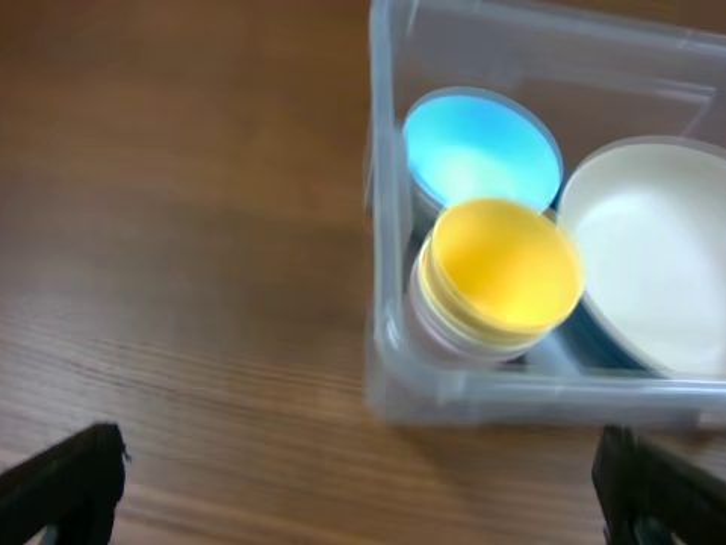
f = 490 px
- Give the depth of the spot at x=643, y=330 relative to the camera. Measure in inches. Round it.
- Approx. 14 inches
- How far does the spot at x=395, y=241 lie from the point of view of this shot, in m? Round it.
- Approx. 0.23 meters
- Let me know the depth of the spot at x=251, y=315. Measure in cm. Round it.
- Approx. 34 centimeters
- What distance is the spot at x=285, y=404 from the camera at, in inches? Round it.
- Approx. 12 inches
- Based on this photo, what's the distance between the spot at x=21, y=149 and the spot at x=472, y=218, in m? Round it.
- Approx. 0.34 meters
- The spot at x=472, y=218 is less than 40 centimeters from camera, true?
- Yes
